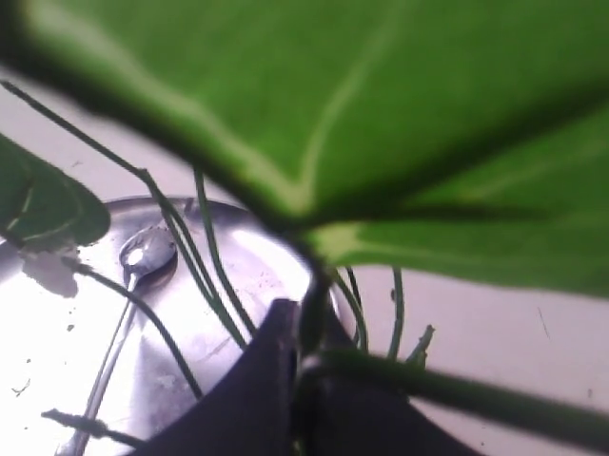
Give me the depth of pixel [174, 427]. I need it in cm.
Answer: Estimated at 6.4 cm.
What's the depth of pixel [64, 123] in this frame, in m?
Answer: 0.498 m from the camera.
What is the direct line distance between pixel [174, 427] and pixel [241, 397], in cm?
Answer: Roughly 1.2 cm.
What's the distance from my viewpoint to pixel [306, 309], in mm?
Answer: Close to 108 mm.
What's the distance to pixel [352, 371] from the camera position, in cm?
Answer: Estimated at 8.3 cm.
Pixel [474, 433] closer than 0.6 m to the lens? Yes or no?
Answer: yes
